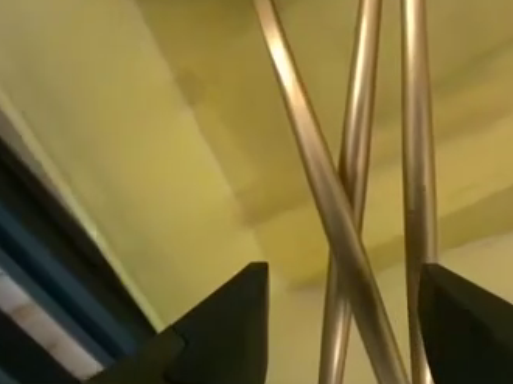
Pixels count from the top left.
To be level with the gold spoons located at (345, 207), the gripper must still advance 1.2 cm.
